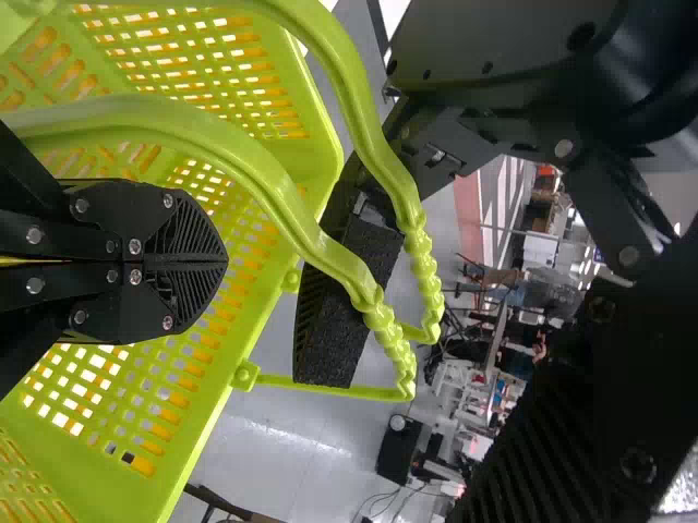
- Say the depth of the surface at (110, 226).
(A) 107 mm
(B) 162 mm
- B
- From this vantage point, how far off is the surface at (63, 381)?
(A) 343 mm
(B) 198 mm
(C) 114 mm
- A
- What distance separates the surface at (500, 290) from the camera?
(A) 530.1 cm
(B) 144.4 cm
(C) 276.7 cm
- A
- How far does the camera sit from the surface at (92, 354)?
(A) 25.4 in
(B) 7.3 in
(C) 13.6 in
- C
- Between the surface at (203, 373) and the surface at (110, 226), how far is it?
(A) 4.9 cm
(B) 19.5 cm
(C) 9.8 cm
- B
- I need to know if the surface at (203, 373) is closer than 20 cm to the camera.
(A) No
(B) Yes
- A
